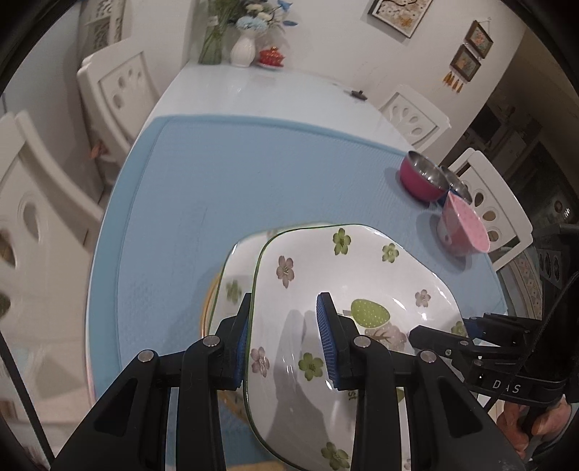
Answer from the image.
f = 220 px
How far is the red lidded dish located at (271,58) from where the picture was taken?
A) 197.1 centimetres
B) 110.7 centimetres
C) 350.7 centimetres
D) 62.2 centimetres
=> D
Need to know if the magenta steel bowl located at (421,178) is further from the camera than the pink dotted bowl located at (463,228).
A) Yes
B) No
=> A
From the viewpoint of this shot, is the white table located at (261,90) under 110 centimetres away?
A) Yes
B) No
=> A
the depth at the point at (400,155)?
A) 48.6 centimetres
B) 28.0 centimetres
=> A
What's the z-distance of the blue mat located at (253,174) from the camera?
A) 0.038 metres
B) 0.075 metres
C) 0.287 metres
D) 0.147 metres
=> C
